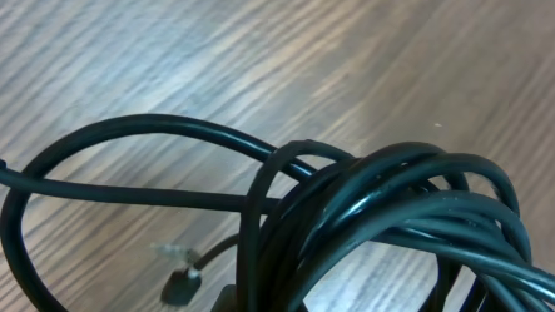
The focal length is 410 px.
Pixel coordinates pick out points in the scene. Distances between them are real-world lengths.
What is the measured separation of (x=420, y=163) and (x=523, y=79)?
0.258 m

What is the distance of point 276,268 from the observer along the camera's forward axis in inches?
3.43

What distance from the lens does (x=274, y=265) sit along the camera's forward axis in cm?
8.7

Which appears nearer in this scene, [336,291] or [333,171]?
[333,171]

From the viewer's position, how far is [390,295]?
0.887 feet

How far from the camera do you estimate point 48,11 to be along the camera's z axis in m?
0.218

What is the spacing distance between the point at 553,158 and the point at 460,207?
26.8cm

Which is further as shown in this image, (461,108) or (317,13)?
(461,108)

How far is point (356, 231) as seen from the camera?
85mm

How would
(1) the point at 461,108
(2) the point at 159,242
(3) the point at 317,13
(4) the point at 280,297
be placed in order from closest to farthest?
1. (4) the point at 280,297
2. (2) the point at 159,242
3. (3) the point at 317,13
4. (1) the point at 461,108

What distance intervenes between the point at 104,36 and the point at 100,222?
103 mm

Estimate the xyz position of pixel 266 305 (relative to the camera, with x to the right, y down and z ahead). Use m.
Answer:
(-0.002, 0.031, 0.083)

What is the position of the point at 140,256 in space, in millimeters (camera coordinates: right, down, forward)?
(-78, 57, 229)

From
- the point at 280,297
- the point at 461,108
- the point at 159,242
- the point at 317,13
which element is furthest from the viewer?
the point at 461,108

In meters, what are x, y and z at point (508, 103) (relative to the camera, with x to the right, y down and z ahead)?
(0.166, -0.038, 0.295)

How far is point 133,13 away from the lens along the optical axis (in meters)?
0.229

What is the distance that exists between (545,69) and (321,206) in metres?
0.297

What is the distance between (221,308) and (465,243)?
5.9cm

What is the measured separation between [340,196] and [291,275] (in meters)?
0.019

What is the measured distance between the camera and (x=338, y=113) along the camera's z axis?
261 millimetres

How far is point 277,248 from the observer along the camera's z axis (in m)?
0.088

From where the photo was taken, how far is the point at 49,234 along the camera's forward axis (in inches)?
8.54

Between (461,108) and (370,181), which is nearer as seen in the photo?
(370,181)
